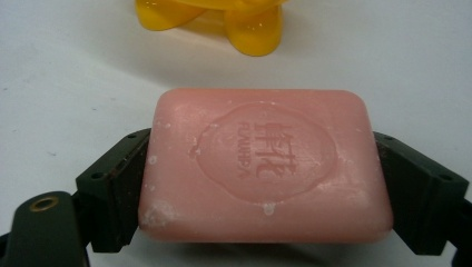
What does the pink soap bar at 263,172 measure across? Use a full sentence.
Measured across, the pink soap bar at 263,172 comes to 4.7 cm.
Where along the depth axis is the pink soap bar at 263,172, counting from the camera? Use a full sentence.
In this image, the depth of the pink soap bar at 263,172 is roughly 7.0 cm.
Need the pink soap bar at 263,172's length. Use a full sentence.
The maximum extent of the pink soap bar at 263,172 is roughly 7.1 cm.
